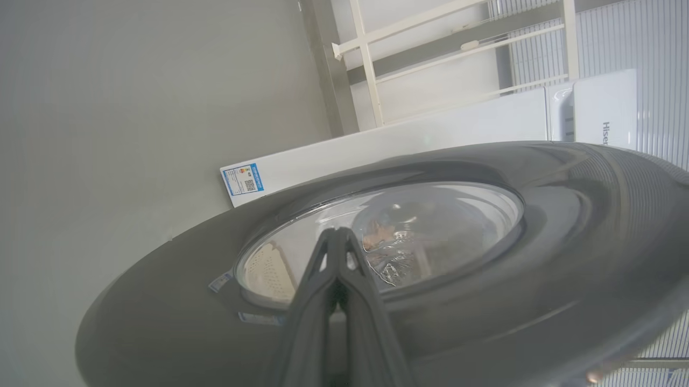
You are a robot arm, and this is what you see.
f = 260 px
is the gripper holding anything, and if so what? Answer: Nothing visible between the fingers
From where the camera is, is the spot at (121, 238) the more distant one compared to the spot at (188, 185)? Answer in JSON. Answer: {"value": false}
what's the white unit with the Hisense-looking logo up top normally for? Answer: It looks like an air conditioner, which is normally used to cool or heat a room.
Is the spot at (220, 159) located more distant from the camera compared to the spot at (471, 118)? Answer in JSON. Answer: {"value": true}
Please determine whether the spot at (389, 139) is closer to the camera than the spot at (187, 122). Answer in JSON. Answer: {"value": true}
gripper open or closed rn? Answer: Closed, tips together
